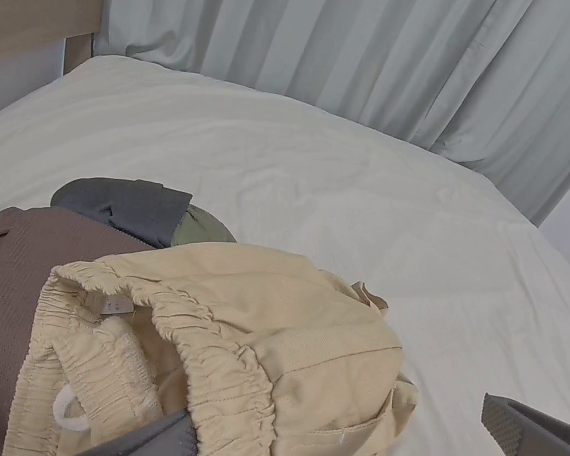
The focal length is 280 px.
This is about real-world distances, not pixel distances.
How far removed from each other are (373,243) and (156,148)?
1.273 feet

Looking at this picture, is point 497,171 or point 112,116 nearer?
point 112,116

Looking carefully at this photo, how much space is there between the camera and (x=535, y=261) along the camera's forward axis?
64.2cm

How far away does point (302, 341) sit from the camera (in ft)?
0.361

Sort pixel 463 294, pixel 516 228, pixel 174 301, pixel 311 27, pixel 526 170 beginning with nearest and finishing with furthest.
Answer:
pixel 174 301 → pixel 463 294 → pixel 516 228 → pixel 311 27 → pixel 526 170

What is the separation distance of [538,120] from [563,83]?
0.880 ft

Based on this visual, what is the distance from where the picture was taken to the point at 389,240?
45.6 cm

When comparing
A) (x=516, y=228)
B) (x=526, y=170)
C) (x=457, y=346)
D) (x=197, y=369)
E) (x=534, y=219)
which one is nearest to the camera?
(x=197, y=369)

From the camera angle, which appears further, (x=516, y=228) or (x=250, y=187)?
(x=516, y=228)

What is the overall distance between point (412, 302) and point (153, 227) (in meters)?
0.321

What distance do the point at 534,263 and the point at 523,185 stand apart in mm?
1194

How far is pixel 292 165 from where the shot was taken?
22.30 inches

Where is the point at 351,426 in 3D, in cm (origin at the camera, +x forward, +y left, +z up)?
(10.0, -2.5, -8.4)

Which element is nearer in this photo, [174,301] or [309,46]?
[174,301]

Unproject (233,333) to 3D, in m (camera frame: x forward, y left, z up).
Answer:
(0.120, 0.024, -0.045)

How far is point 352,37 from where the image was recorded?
0.966 meters

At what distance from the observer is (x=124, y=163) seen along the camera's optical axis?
402mm

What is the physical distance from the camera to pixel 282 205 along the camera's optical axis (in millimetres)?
439

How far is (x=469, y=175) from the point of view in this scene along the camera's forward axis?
1222mm

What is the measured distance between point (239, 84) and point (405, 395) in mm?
1148

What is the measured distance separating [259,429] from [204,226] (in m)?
0.232

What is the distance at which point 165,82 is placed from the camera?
769mm

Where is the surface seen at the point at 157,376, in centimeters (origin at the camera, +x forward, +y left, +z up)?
(13.4, 7.0, -7.5)
